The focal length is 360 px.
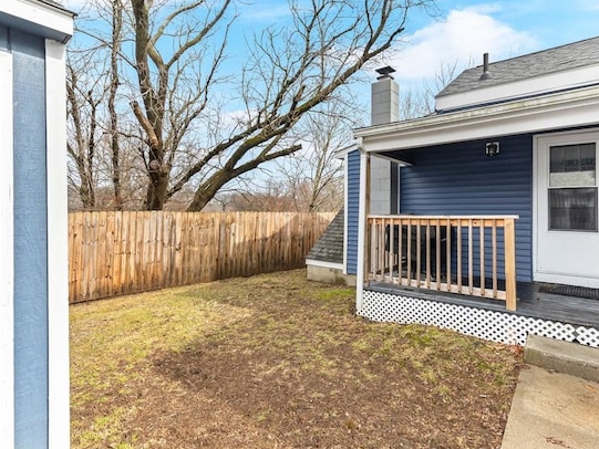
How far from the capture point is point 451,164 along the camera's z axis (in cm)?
608

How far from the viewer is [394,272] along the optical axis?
18.4 ft

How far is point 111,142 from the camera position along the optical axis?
8841 mm

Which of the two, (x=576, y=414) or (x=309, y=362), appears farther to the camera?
(x=309, y=362)

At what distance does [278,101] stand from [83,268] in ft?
20.3

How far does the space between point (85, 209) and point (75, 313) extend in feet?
13.0

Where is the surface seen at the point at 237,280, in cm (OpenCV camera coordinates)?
(-140, 126, 809)

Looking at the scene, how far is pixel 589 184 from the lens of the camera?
15.6ft

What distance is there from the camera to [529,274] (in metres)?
5.29

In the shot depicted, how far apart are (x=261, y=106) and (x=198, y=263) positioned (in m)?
4.52

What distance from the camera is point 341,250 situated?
773 centimetres

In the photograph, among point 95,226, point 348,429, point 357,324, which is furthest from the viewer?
point 95,226

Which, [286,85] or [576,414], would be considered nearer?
[576,414]

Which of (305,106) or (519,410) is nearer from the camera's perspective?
(519,410)

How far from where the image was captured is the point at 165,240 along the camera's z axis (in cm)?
713

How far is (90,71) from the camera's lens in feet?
27.2

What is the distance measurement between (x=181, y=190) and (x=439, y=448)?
31.6ft

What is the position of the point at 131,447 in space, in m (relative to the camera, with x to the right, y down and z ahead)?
(-1.06, 1.40, 2.24)

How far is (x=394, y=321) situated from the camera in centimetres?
471

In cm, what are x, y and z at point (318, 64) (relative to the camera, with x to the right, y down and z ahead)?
(49, -427, 962)

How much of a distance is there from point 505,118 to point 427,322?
8.18ft

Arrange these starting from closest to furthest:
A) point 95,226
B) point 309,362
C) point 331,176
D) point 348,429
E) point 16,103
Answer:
point 16,103
point 348,429
point 309,362
point 95,226
point 331,176

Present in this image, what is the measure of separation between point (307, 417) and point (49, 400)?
63.8 inches
